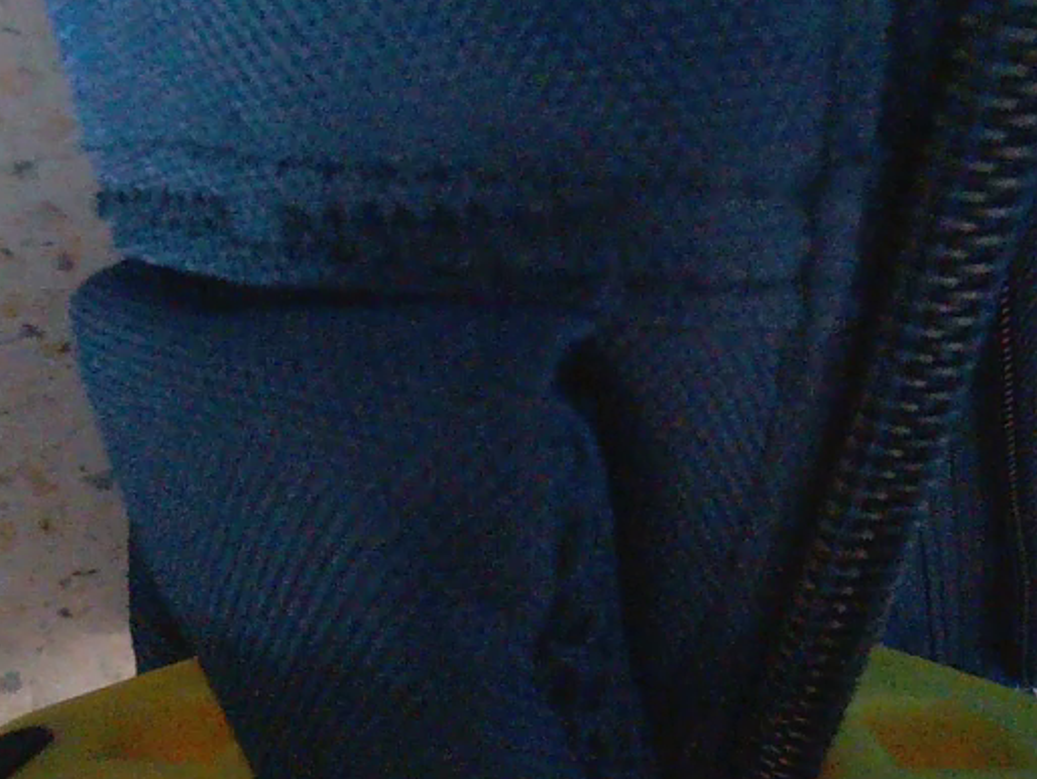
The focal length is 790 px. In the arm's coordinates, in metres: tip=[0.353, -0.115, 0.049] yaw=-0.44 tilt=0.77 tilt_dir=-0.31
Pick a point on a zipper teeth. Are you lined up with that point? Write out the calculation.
Zipper teeth: pixel (1013, 511)
Where the gripper would land, going straight down: (390, 524)
Error right in the picture: about 0.072 m
Error up in the picture: about 0.000 m
Picture right, in the arm's axes = (cos(yaw), sin(yaw)) = (cos(-0.44), sin(-0.44)) = (0.905, -0.426)
Picture up, in the arm's axes = (-sin(yaw), cos(yaw)) = (0.426, 0.905)
Move = error right * picture right + error up * picture up = 0.072 * (0.905, -0.426) + 0.000 * (0.426, 0.905) = (0.065, -0.031) m
New position = tip + move = (0.353, -0.115) + (0.065, -0.031) = (0.418, -0.146) m
Length of the move = sqrt(0.065^2 + (-0.031)^2) = 0.072 m
Lined up (within 0.02 m)? 0.072 >= 0.02, so no
